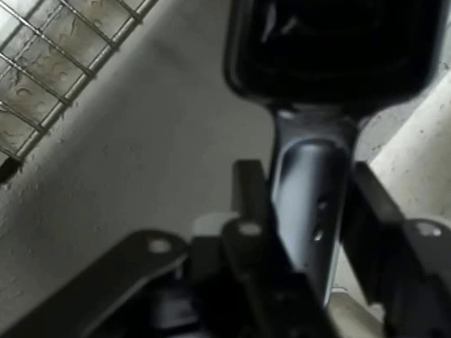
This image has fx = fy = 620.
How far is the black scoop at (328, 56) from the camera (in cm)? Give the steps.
Real span ≈ 4.6 cm
Edge pixels: (228, 37), (431, 76)
Span in the image = √((431 − 228)² + (76 − 37)²) = 207 px
Depth = focal length × real span ÷ span in the image = 620 × 4.6 ÷ 207 = 13.8 cm
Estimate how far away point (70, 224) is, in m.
0.412
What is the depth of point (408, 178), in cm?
32.6
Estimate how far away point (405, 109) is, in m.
0.303
